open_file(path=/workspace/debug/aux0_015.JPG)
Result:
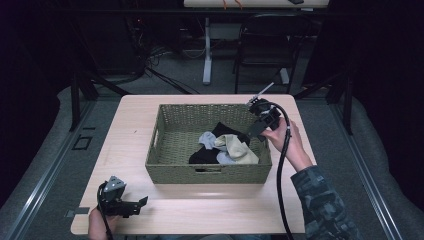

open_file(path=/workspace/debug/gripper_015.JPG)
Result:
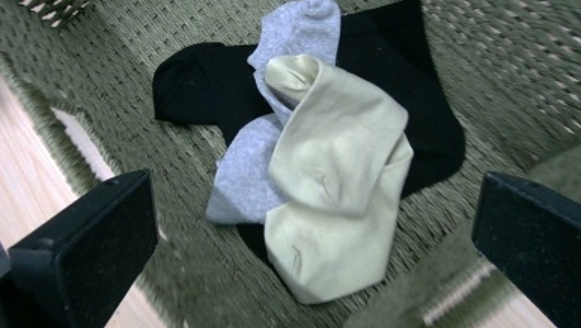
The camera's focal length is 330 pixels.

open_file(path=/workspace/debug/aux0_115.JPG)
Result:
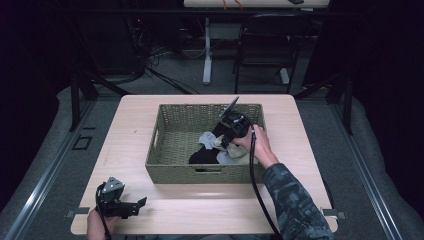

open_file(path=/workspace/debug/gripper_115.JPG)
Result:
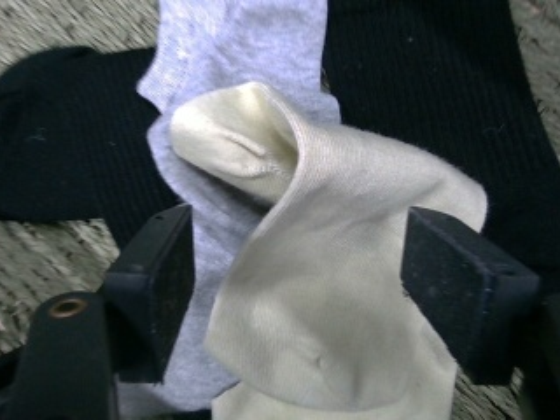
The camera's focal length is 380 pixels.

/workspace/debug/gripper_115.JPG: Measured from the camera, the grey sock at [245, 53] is 14.1 cm away.
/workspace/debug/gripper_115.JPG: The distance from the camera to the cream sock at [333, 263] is 12.2 cm.
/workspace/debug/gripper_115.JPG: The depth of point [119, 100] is 15.1 cm.
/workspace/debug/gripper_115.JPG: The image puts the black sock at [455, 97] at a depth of 14.7 cm.
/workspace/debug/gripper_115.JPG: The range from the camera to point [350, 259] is 11.3 cm.
